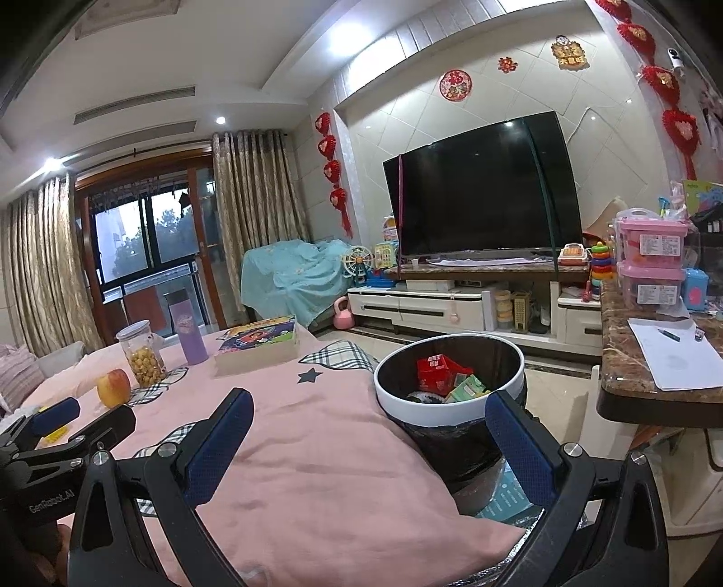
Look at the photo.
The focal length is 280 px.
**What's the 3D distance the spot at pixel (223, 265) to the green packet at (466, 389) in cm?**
286.2

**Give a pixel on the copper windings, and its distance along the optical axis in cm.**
Not in frame

